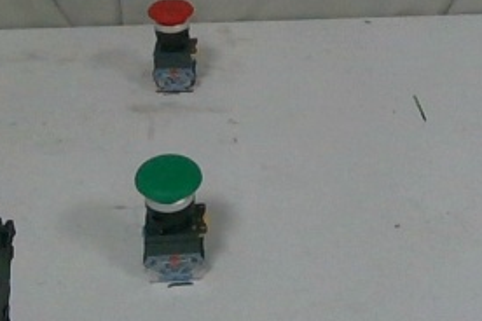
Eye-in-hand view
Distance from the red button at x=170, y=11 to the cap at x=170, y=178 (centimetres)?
Around 21cm.
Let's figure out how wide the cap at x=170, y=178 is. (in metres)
Best guess: 0.03m.
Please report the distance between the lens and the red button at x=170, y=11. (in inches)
It's roughly 23in from the lens.
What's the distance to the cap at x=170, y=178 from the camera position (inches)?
15in from the camera.
